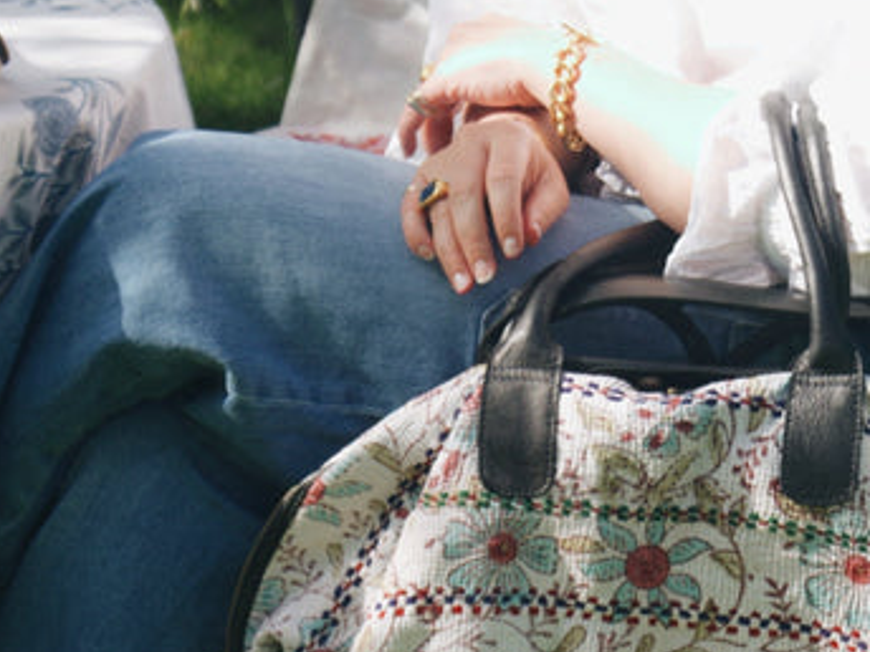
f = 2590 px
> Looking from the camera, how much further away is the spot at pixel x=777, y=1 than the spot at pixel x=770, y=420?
0.7 ft more distance.
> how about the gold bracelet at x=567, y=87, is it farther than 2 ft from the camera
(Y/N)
Y
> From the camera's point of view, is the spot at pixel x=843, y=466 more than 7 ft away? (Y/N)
N
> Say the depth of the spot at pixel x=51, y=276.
It's 4.0 ft away.
